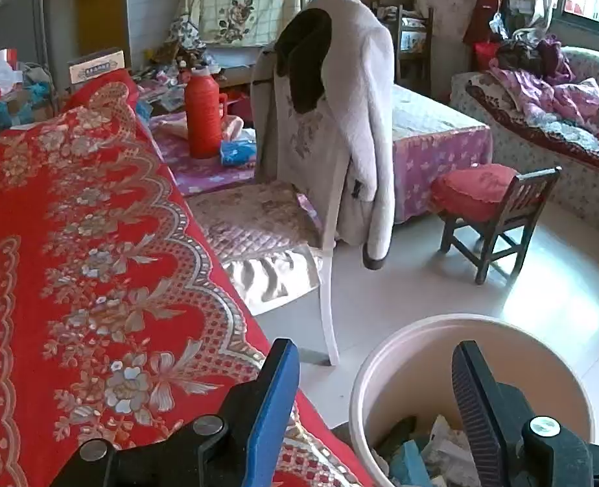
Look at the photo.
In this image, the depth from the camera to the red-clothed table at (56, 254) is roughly 498 millimeters.
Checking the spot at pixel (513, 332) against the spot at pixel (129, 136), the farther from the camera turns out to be the spot at pixel (129, 136).
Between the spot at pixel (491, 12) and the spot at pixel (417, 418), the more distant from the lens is the spot at pixel (491, 12).
